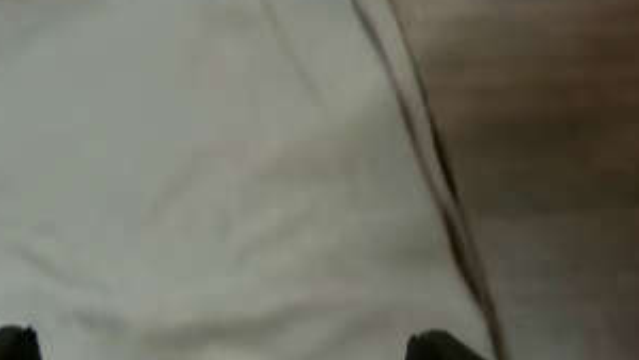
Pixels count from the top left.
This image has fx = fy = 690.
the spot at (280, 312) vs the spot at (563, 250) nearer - the spot at (563, 250)
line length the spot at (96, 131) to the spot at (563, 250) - 18.1 cm
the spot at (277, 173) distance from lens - 26.2 cm
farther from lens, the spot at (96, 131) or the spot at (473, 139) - the spot at (96, 131)
